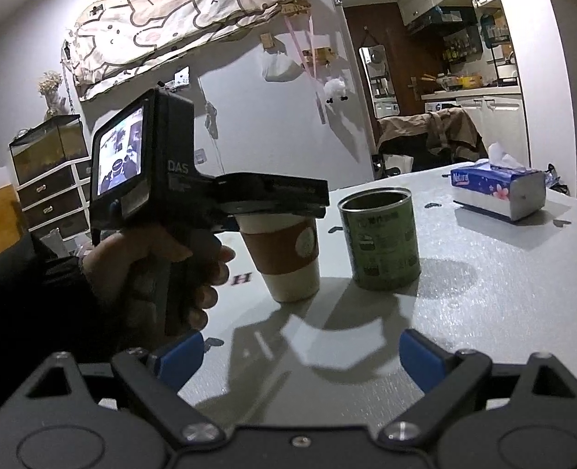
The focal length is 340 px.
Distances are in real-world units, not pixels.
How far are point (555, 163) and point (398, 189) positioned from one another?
1.680 metres

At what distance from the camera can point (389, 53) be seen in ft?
9.873

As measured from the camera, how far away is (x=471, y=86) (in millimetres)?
2319

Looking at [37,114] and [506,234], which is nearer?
[506,234]

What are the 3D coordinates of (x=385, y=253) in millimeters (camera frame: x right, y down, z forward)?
(88, 17, 304)

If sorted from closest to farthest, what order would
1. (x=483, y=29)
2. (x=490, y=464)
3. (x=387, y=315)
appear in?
(x=490, y=464) → (x=387, y=315) → (x=483, y=29)

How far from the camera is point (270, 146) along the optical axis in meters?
1.289

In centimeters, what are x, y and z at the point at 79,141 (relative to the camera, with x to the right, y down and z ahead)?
(-87.3, -39.5, 121.0)

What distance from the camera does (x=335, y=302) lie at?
0.318m

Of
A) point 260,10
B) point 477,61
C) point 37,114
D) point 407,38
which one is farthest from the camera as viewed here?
point 407,38

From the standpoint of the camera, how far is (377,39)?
296.6 centimetres

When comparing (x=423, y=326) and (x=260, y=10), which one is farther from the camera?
(x=260, y=10)

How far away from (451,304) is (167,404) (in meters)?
0.257

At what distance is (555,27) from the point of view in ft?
3.294

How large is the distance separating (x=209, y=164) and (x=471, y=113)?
1.962 m

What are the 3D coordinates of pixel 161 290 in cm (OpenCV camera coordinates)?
(-7.9, 3.4, 20.2)

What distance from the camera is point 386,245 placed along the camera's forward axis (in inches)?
11.86

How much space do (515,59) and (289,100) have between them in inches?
53.82

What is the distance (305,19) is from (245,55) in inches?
10.40

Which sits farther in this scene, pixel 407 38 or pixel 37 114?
pixel 407 38

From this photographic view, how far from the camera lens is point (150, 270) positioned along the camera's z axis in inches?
7.91

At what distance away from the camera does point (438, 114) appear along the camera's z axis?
120.2 cm

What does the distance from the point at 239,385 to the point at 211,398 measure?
24mm
